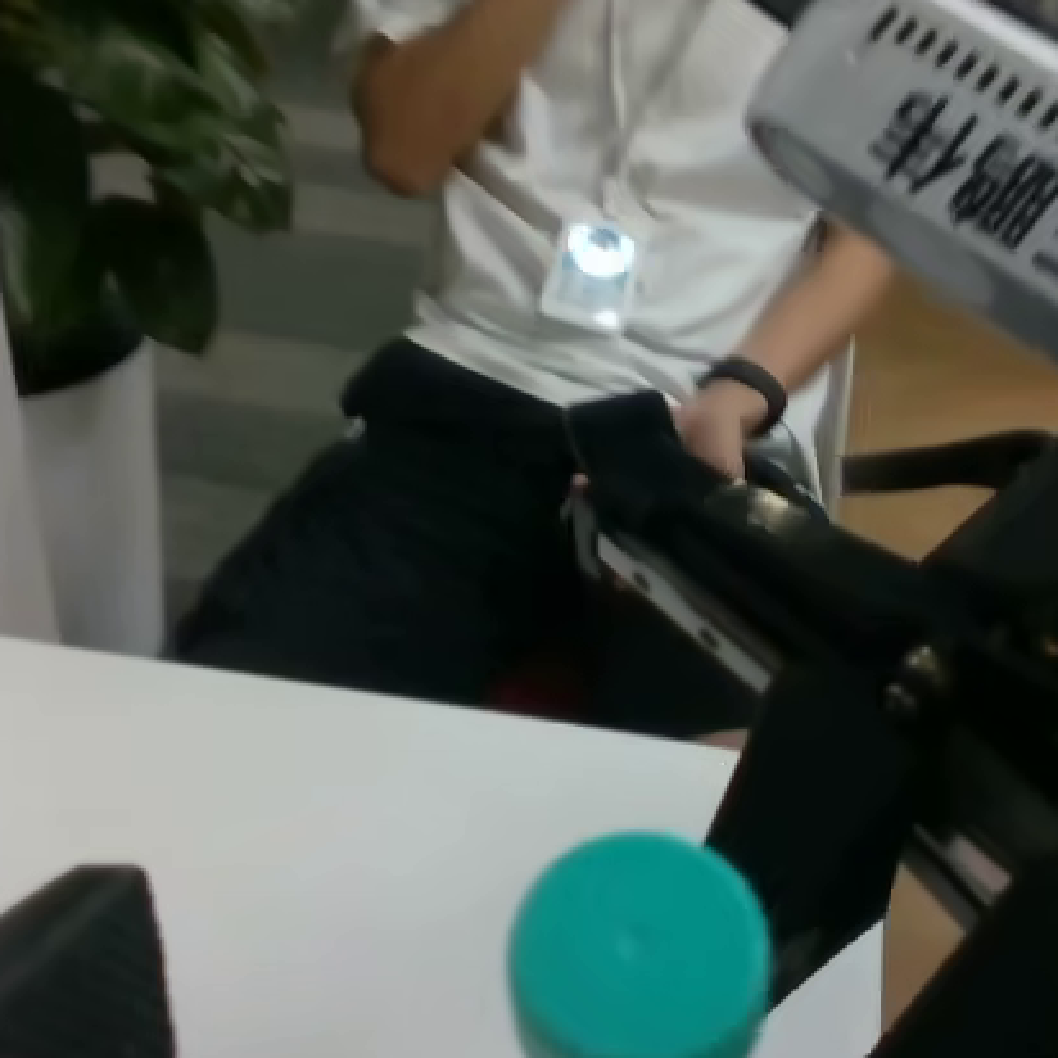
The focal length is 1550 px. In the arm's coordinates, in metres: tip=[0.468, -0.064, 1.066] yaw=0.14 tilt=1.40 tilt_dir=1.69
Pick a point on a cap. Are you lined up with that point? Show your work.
Cap: pixel (635, 974)
Going straight down, the gripper lands at: (762, 972)
Gap right in the image ~ -0.010 m
Gap up in the image ~ -0.001 m
Image right, in the arm's axes = (cos(yaw), sin(yaw)) = (cos(0.14), sin(0.14)) = (0.990, 0.140)
Image up, in the arm's axes = (-sin(yaw), cos(yaw)) = (-0.140, 0.990)
Move = gap right * image right + gap up * image up = -0.010 * (0.990, 0.140) + (-0.001) * (-0.140, 0.990) = (-0.010, -0.002) m
New position = tip + move = (0.468, -0.064) + (-0.010, -0.002) = (0.458, -0.066) m
Length of the move = sqrt((-0.010)**2 + (-0.002)**2) = 0.010 m
Lined up (within 0.02 m)? 0.010 < 0.02, so yes
